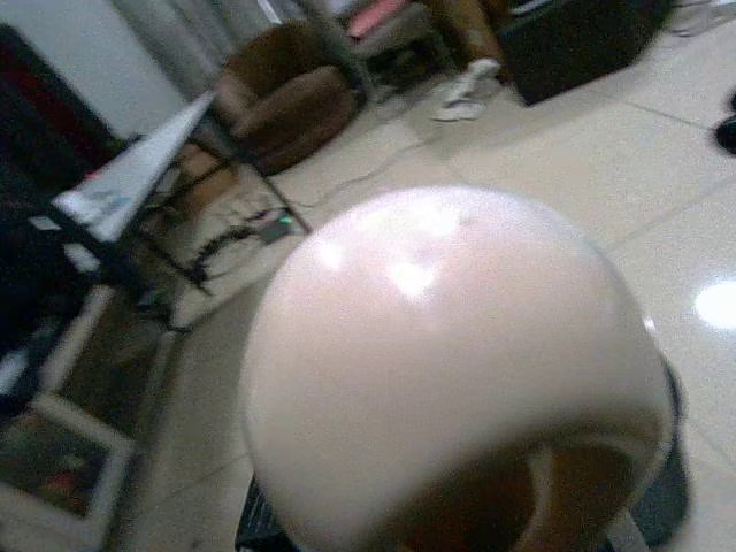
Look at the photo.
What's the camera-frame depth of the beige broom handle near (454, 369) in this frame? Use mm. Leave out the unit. 70
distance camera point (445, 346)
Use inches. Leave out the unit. 2.8
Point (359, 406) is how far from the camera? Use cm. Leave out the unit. 7.2
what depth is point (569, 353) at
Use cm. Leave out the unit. 7.4
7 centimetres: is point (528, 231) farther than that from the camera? yes
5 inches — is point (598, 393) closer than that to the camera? yes
